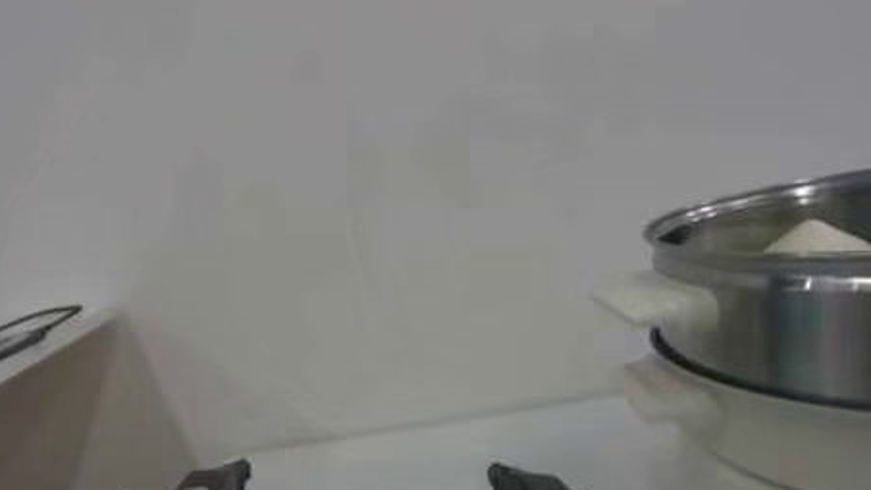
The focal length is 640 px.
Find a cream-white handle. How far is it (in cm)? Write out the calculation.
Pixel: (658, 301)
Endpoints: (594, 295), (715, 306)
Span in the image = √((715 − 594)² + (306 − 295)²) = 121 px
Real span ≈ 7.4 cm
Depth = focal length × real span ÷ span in the image = 640 × 7.4 ÷ 121 = 39.1 cm
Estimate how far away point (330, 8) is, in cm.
63.5
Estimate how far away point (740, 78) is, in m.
0.61
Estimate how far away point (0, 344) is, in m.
0.57
